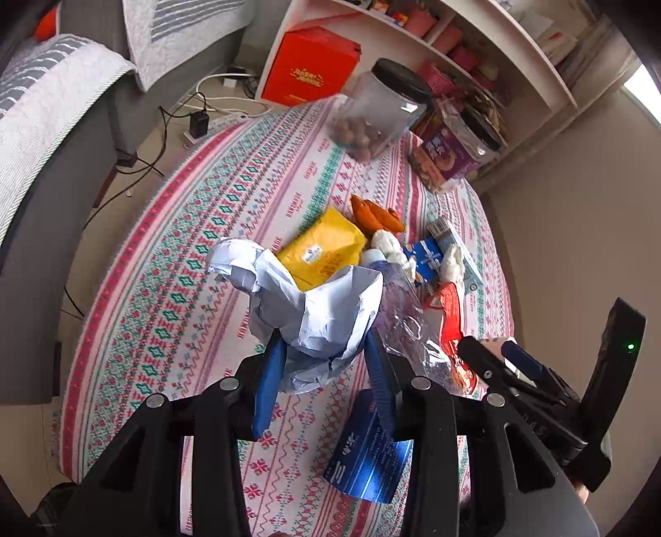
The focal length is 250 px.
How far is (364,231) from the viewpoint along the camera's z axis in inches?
12.02

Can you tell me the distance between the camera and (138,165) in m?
0.480

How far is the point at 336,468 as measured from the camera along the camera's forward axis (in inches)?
7.21

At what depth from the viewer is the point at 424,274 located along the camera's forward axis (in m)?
0.313

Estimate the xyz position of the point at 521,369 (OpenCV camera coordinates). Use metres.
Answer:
(0.194, 0.095, 0.182)

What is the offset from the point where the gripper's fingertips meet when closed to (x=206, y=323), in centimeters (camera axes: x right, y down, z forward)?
(-10.5, 1.0, 7.6)

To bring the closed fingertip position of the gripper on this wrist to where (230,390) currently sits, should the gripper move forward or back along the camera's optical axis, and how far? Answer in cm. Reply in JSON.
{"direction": "back", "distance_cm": 6.0}

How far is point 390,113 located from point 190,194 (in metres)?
0.278

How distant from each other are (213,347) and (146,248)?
0.116 m

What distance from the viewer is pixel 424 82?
0.908ft

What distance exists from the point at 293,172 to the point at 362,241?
131 millimetres

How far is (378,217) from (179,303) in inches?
10.05

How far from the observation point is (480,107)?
681mm

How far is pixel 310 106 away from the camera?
0.396m

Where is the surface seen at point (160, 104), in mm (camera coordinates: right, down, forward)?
(-434, -446, 451)

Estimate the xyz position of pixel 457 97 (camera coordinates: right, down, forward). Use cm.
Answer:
(53.2, -70.6, 73.2)

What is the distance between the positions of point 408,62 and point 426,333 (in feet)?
4.026

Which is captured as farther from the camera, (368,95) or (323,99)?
(323,99)

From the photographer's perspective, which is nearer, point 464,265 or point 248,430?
point 248,430

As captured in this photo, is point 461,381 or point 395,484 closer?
point 395,484

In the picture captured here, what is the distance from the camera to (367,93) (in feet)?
0.919

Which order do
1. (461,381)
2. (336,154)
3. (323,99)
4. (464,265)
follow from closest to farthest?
1. (461,381)
2. (464,265)
3. (336,154)
4. (323,99)

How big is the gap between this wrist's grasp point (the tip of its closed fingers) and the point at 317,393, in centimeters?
12.2

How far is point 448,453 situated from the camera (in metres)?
0.045

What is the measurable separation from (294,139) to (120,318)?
1.094 ft

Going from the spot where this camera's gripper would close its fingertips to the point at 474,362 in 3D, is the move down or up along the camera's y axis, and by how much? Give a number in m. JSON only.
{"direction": "down", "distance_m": 0.025}

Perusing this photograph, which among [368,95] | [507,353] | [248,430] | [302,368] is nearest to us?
[248,430]
